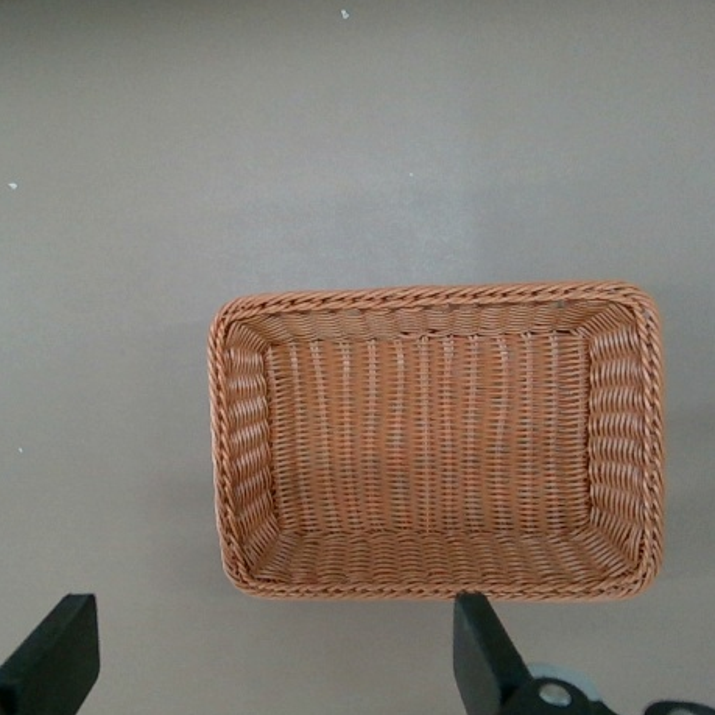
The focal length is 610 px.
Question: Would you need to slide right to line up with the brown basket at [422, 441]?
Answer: yes

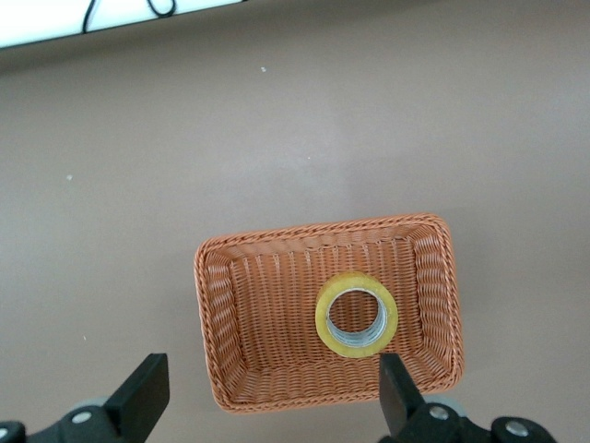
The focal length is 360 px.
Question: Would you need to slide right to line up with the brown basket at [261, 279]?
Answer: no

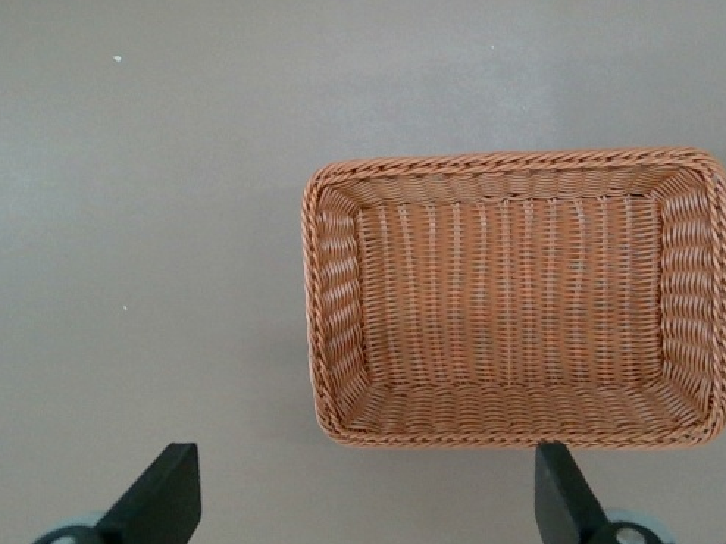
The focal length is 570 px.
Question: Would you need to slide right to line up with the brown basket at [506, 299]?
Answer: yes

